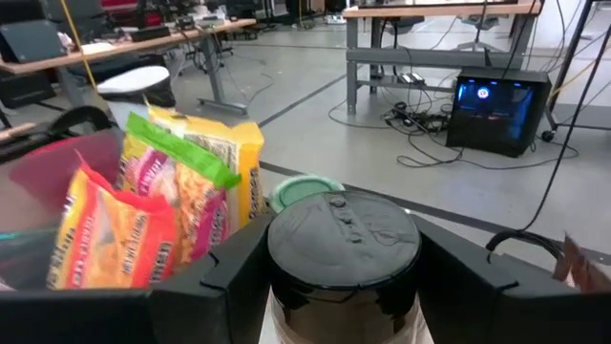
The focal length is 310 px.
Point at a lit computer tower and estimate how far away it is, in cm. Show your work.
Position in the image: (496, 109)
Endpoints: (490, 151), (503, 80)
Apparent span = sqrt((503 - 490)**2 + (151 - 80)**2) = 72 px
Physical span ~ 45.2 cm
Depth = focal length * physical span / apparent span = 310 * 45.2 / 72 = 194.6 cm
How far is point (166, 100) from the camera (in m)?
2.030
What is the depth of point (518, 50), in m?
1.884
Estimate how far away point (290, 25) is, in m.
6.166
